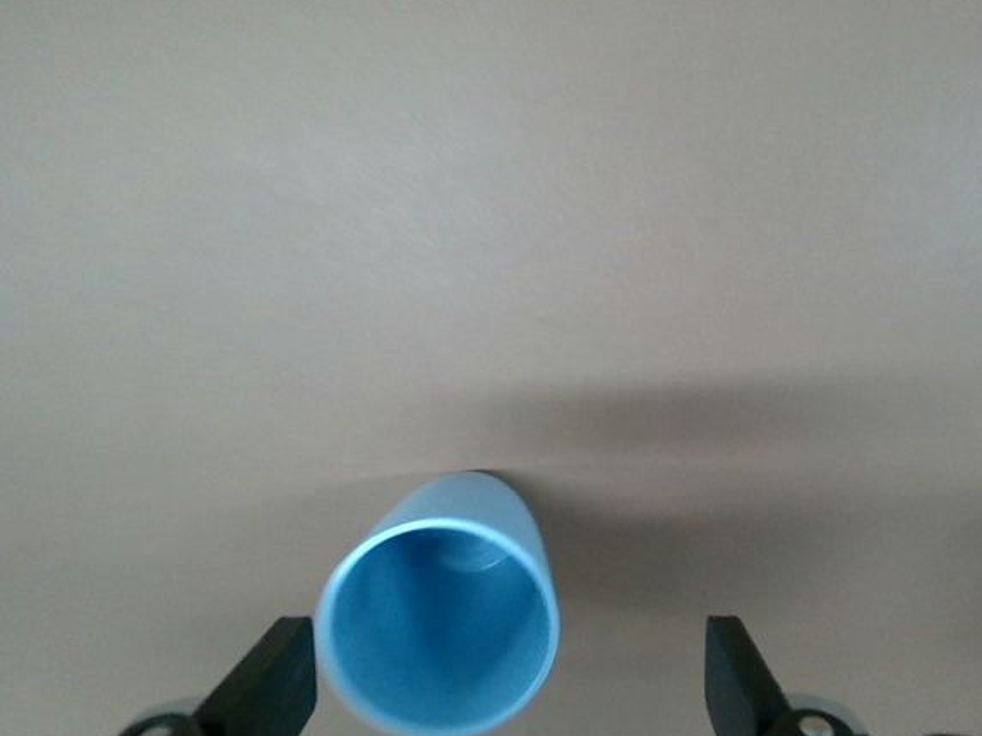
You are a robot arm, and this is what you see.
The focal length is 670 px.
### How far must the jaws travel forward to reach the level of the blue cup at pixel <439, 613>?
109 millimetres

### The blue cup at pixel <439, 613>, left of the hand or right of it?
left

